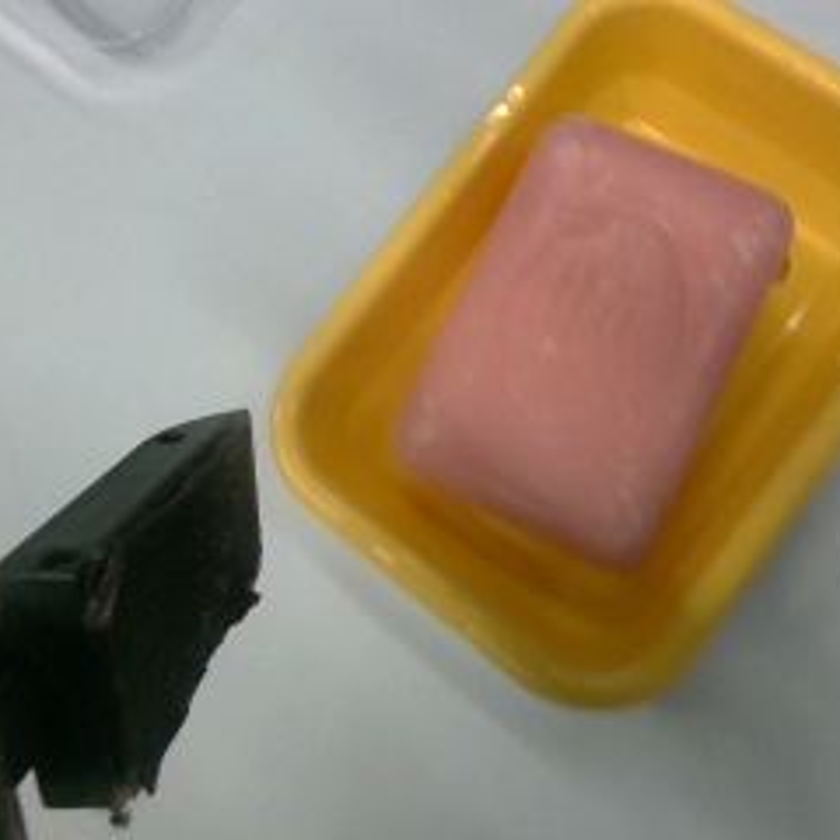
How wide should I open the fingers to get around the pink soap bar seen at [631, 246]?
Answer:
50 millimetres.
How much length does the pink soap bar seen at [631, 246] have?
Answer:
74 millimetres.
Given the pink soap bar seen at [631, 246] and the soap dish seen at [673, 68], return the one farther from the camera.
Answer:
The soap dish.
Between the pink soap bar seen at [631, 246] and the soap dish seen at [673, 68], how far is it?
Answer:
52 millimetres.
